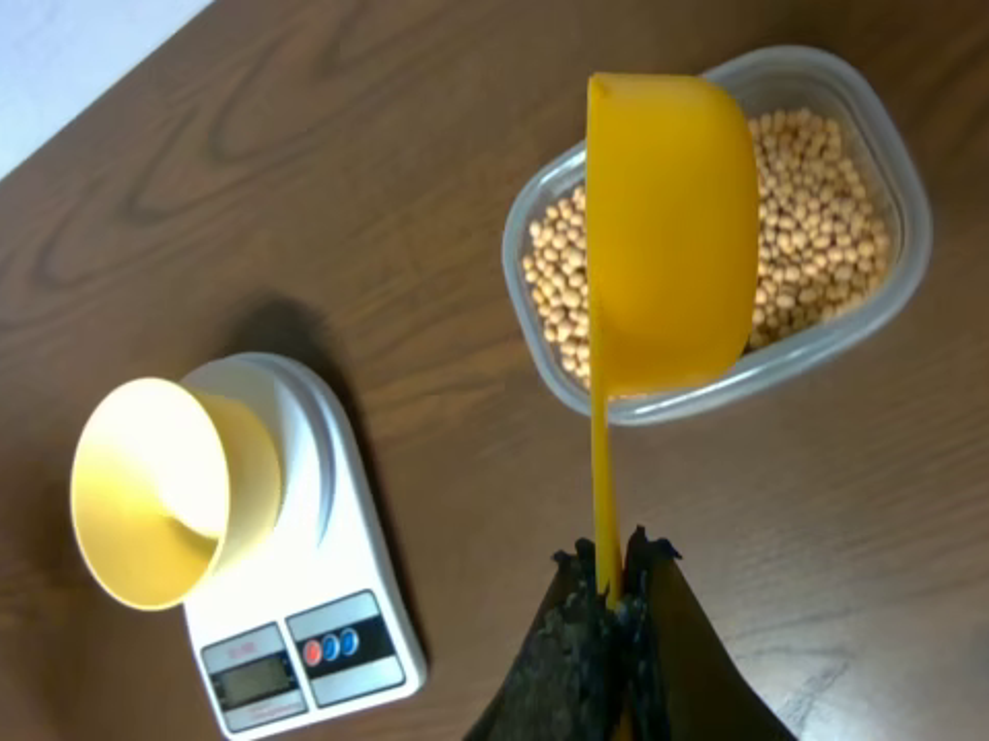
Prompt: Is the part of the white scale at pixel column 299, row 626 lost if only the left half of the frame is kept?
Response: No.

Prompt: Within the frame, could more equal-width items be lined up side by side to the right of the white scale at pixel column 299, row 626 than to its left?
Response: Yes.

